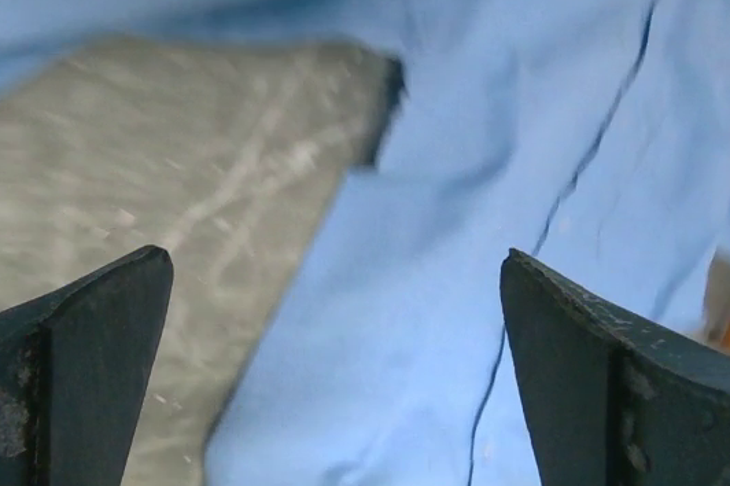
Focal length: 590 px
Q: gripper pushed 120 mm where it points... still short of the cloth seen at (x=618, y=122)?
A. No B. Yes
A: B
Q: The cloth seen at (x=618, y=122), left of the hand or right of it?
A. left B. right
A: B
